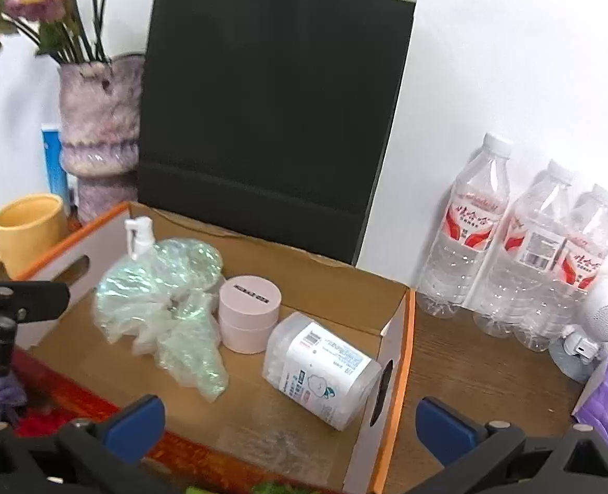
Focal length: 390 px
**Please report the distance between the lens and the spot at x=129, y=17.**
17.2 in

**The spot at x=514, y=354 — depth?**
16.2 in

**What depth would a depth sensor at the camera report for the spot at x=379, y=200?**
18.3 in

**Does the spot at x=249, y=177 appear closer to the camera than the spot at x=507, y=471 in this picture?**
No

**distance camera the spot at x=241, y=315**
12.6 in

**So how far away from us is the spot at x=61, y=14 in this picture?**
11.3 in

**What's the straight distance from the spot at x=249, y=177 over to the spot at x=241, y=315?**
5.2 in

